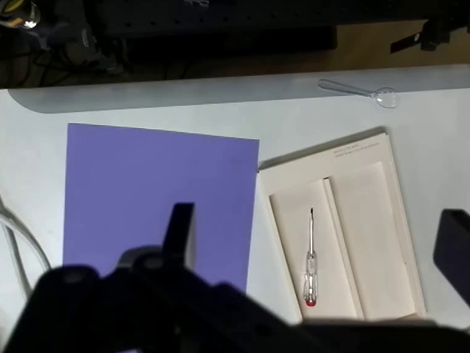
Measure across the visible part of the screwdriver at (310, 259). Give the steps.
Actual size ≈ 14.3 cm
Endpoints: (310, 208), (310, 306)
Size in pixels = 306 − 208 = 98 px
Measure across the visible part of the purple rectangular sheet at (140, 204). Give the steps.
Actual size ≈ 25.8 cm
Endpoints: (65, 197), (252, 215)
Size in pixels = √((252 − 65)² + (215 − 197)²) = 188 px
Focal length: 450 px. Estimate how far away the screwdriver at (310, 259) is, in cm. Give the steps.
Depth = focal length × actual size ÷ size in pixels = 450 × 14.3 ÷ 98 = 65.7 cm
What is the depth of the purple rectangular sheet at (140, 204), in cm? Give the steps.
Depth = focal length × actual size ÷ size in pixels = 450 × 25.8 ÷ 188 = 61.8 cm
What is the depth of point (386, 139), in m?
0.63
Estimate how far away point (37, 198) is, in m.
0.61
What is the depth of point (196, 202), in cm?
62.9
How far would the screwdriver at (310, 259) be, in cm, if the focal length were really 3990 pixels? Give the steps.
Depth = focal length × actual size ÷ size in pixels = 3990 × 14.3 ÷ 98 = 582.2 cm
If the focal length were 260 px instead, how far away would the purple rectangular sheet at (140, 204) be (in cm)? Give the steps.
Depth = focal length × actual size ÷ size in pixels = 260 × 25.8 ÷ 188 = 35.7 cm
